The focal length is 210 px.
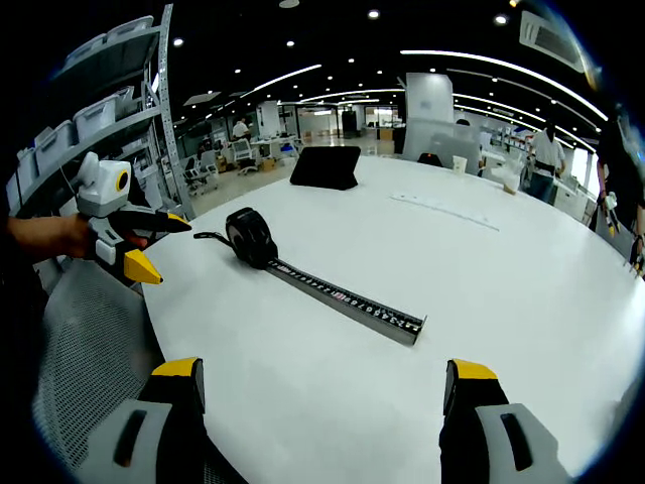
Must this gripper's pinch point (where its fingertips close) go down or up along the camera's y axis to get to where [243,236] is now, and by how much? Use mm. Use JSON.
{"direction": "up", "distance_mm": 92}

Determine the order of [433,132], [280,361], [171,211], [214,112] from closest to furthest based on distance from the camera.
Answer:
[280,361]
[171,211]
[433,132]
[214,112]

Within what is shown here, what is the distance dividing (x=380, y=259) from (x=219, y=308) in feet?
0.797

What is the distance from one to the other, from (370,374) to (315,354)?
0.190 feet

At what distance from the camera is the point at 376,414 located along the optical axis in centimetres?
14.2

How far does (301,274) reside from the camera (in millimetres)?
288

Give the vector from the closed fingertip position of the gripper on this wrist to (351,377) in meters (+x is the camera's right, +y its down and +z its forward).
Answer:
(0.020, 0.051, 0.050)

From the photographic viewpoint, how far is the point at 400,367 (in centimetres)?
17.8

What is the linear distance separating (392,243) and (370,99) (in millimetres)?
5777

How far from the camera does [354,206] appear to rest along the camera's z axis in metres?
0.489

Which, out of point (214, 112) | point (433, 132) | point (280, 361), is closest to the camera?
point (280, 361)

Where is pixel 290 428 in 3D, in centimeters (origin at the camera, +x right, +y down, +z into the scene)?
(-2.9, 14.5, 13.6)

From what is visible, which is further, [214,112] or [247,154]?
[214,112]

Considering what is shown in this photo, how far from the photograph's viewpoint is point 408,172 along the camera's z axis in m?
0.767

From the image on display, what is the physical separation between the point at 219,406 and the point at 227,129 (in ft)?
19.613

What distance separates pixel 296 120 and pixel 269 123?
2.295 ft

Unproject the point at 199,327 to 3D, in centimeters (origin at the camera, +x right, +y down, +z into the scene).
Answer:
(-16.2, 9.0, 22.8)

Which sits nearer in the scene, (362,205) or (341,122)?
(362,205)

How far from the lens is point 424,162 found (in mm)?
994

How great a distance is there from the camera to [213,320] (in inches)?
9.37

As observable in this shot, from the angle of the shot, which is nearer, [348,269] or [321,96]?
[348,269]

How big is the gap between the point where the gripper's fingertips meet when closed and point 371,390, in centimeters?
7.9

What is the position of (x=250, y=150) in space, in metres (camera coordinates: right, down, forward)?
(-1.451, -2.047, 3.586)

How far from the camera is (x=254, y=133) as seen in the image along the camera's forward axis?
4.529 meters

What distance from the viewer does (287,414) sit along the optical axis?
0.480 feet

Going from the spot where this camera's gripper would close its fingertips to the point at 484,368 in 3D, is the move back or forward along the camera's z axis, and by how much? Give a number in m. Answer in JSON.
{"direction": "back", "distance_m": 0.049}

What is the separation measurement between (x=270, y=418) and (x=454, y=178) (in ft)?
3.063
